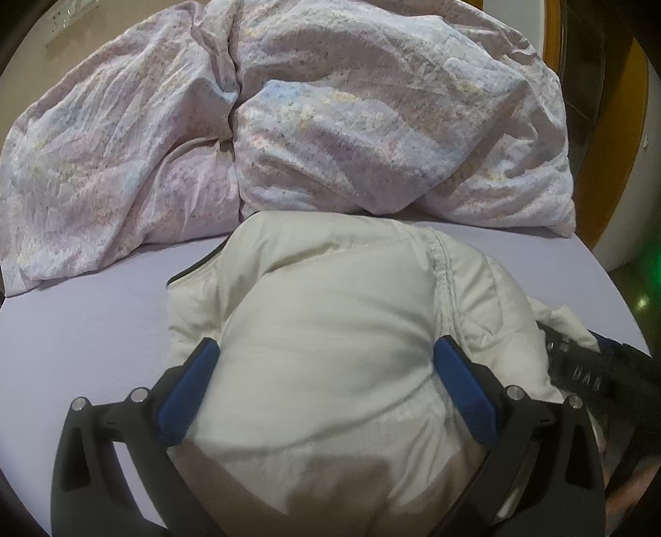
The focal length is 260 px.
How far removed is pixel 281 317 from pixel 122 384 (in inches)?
6.18

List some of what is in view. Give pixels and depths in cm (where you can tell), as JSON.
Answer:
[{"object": "crumpled pale floral duvet", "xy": [330, 115], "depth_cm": 22.7}, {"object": "cream puffy jacket", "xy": [330, 323], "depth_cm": 10.0}, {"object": "lilac bed sheet", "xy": [80, 323]}]

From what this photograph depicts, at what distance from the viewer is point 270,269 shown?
117 millimetres

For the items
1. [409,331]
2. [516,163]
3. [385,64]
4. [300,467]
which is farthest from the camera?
[516,163]

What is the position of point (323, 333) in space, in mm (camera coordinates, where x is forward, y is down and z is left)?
(98, 26, 3)

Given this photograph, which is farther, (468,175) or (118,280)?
(468,175)

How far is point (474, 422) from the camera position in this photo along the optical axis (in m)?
0.068

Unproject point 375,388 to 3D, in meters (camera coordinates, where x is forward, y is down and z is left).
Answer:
(0.093, 0.048, -0.018)

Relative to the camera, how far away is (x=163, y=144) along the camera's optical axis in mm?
208

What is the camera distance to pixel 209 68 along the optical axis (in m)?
0.195

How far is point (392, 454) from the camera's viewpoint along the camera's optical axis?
79 millimetres

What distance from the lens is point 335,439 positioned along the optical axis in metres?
0.081

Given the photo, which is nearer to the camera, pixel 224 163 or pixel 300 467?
pixel 300 467

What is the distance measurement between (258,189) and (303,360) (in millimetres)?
210

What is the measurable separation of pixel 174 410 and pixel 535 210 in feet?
1.472

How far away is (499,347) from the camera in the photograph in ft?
0.341

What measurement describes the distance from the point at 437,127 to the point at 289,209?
0.189 m

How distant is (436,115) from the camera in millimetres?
225
